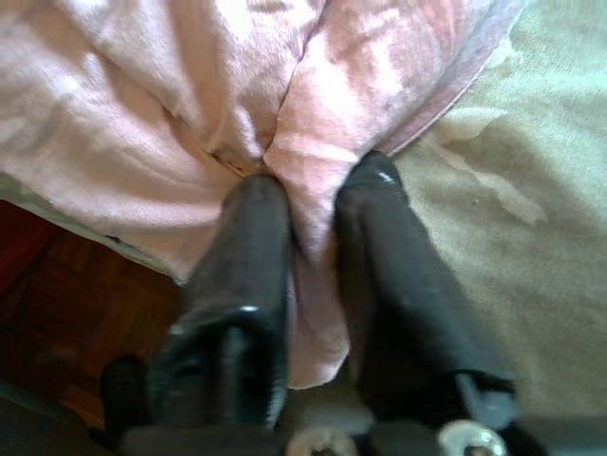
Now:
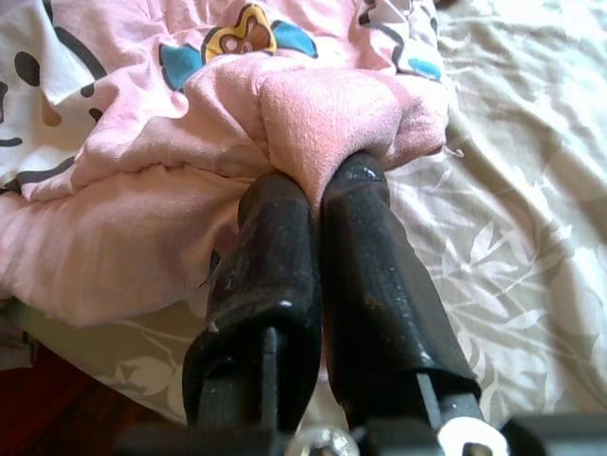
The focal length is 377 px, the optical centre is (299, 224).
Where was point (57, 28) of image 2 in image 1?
out of view
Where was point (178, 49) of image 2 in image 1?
out of view
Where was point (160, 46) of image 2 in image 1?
out of view
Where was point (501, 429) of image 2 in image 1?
on the gripper
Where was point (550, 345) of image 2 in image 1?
out of view
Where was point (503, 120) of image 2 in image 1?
out of view
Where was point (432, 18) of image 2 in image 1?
out of view
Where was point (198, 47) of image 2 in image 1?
out of view
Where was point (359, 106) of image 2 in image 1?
moved
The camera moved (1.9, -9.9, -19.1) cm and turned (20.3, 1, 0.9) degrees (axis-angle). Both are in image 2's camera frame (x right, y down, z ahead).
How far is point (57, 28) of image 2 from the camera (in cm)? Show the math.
In image 1: out of view, so can't triangulate
Depth by eye ≈ 28.5 cm
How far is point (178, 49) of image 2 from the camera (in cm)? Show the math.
In image 1: out of view, so can't triangulate
Depth by eye ≈ 31.7 cm
